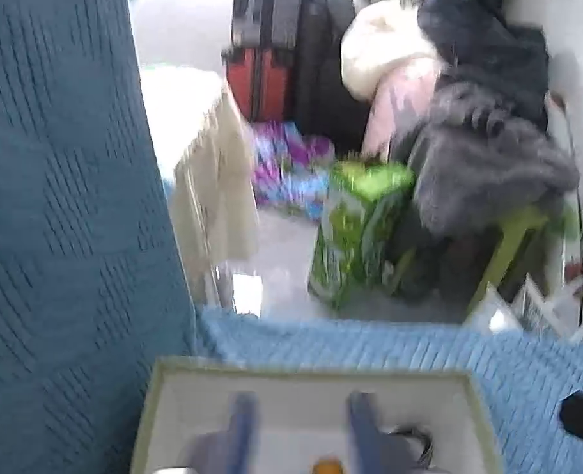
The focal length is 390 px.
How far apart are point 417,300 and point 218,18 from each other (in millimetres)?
1802

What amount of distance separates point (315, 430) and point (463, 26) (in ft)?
3.33

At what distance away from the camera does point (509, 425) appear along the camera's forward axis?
0.34 m

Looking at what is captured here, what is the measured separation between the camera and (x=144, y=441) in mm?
223

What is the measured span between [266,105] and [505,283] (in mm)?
1175

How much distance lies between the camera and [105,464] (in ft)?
0.70

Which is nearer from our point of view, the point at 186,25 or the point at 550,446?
the point at 550,446

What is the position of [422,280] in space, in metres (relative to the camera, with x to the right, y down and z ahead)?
(0.350, 0.110, 1.009)

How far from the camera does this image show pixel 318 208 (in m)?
1.27

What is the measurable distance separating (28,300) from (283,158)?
1.32 metres

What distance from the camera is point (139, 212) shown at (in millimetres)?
289

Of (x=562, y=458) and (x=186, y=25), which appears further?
(x=186, y=25)

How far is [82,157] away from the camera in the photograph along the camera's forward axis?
21.0 cm

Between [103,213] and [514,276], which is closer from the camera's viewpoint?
[103,213]

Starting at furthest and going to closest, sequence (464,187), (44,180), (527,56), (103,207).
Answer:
(527,56), (464,187), (103,207), (44,180)

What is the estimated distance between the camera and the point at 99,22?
0.20 m

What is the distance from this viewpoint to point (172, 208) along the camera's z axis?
1.511 ft

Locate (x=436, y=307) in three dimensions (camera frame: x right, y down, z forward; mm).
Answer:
(403, 187, 1033)

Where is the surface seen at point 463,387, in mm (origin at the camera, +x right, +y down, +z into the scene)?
(138, 117, 277)

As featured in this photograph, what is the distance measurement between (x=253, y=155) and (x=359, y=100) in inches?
29.26

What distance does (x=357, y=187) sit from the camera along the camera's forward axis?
2.645 feet

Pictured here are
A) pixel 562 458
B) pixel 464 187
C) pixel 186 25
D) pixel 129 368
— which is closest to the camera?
pixel 129 368

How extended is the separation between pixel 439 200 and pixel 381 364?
0.48m
